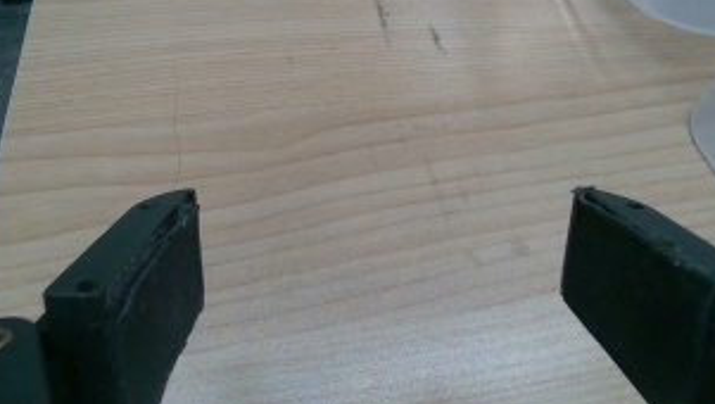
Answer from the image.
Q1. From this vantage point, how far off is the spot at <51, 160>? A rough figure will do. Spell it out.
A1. Eighteen centimetres.

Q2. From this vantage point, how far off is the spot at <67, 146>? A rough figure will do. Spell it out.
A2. Eighteen centimetres.

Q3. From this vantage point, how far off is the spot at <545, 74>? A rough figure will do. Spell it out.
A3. Twenty-two centimetres.

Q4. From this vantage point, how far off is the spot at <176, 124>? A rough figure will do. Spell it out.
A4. Nineteen centimetres.

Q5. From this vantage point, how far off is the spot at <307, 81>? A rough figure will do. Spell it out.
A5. Twenty-one centimetres.

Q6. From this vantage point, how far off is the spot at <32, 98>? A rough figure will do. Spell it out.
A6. Nineteen centimetres.

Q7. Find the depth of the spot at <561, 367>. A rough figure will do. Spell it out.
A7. Fifteen centimetres.

